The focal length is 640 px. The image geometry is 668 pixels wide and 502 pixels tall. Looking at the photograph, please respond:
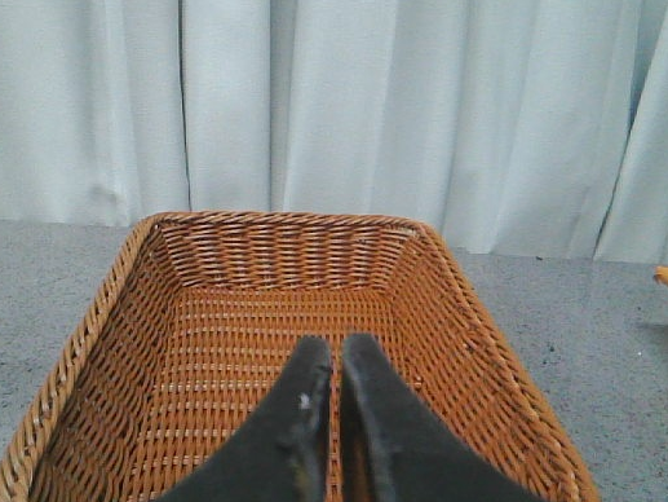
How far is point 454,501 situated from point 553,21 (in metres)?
0.585

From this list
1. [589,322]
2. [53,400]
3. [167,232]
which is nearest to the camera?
[53,400]

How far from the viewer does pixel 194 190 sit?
640 millimetres

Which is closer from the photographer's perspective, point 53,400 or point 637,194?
point 53,400

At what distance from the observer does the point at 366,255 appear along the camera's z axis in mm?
539

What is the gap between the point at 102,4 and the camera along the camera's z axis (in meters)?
0.563

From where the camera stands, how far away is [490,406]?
0.346m

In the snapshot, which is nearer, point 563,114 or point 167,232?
point 167,232

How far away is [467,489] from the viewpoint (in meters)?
0.064

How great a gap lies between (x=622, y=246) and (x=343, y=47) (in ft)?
1.176

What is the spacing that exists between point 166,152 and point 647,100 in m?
0.464

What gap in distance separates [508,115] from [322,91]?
0.186 m

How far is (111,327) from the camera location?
1.222 ft

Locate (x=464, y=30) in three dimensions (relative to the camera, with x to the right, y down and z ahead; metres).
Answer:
(0.123, -0.208, 0.598)

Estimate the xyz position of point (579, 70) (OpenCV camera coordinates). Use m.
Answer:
(0.224, -0.165, 0.580)

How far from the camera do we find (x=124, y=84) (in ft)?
1.923

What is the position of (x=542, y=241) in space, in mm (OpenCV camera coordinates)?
(217, -10, 666)

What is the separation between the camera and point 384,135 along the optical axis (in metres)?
0.617

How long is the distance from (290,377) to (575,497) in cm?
21.8

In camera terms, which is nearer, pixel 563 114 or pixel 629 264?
pixel 563 114

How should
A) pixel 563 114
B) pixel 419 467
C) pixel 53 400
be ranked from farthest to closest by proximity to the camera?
pixel 563 114
pixel 53 400
pixel 419 467

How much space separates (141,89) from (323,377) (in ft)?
1.812

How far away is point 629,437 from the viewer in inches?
16.13
